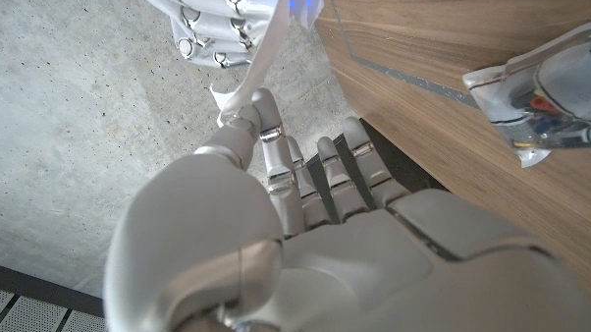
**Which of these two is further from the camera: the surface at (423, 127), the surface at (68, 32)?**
My answer is the surface at (68, 32).

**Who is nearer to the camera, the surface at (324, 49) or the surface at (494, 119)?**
The surface at (494, 119) is closer.

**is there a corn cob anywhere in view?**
No, there's no corn cob in view.

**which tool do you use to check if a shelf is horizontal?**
a spirit level

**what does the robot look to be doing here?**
It seems to be handling a piece of thin white material between its two hands.

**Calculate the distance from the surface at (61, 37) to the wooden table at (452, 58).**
They're about 91.3 centimeters apart.

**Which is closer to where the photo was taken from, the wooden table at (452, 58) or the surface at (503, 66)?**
The surface at (503, 66), it seems.

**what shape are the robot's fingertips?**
rounded

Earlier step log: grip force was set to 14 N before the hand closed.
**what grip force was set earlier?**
14 N

